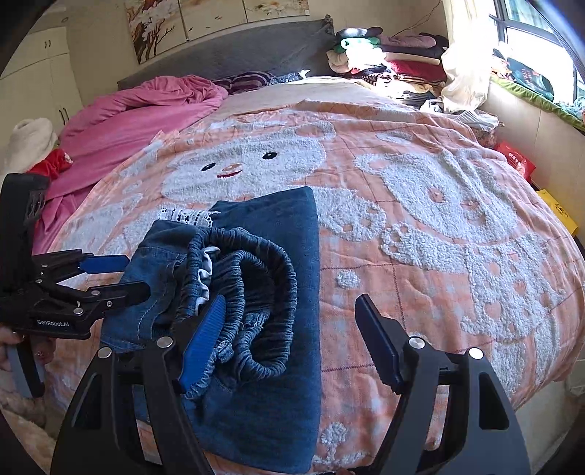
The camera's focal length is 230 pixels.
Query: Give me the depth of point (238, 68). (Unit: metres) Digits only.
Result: 1.495
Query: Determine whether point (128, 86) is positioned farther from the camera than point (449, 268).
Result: yep
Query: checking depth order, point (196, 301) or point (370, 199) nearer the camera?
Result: point (196, 301)
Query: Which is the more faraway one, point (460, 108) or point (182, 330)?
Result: point (460, 108)
